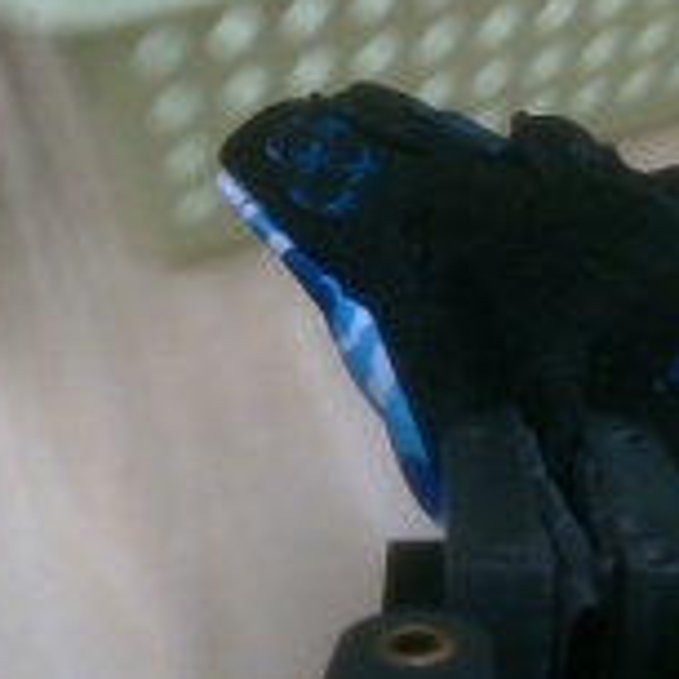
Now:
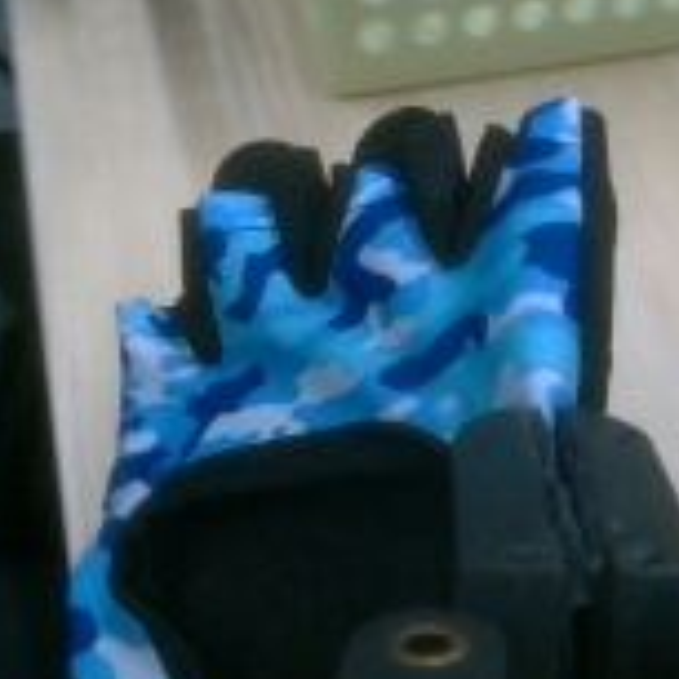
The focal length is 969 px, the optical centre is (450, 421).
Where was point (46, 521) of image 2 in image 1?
out of view
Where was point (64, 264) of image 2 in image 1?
out of view
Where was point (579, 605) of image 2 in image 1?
on the gripper
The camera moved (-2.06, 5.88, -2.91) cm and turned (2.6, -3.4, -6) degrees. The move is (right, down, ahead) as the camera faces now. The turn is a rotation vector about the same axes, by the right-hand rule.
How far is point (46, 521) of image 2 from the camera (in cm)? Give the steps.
Same point in image 1: out of view, so can't triangulate
Depth ≈ 36.8 cm
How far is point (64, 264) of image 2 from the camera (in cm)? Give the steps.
Same point in image 1: out of view, so can't triangulate
Depth ≈ 24.6 cm
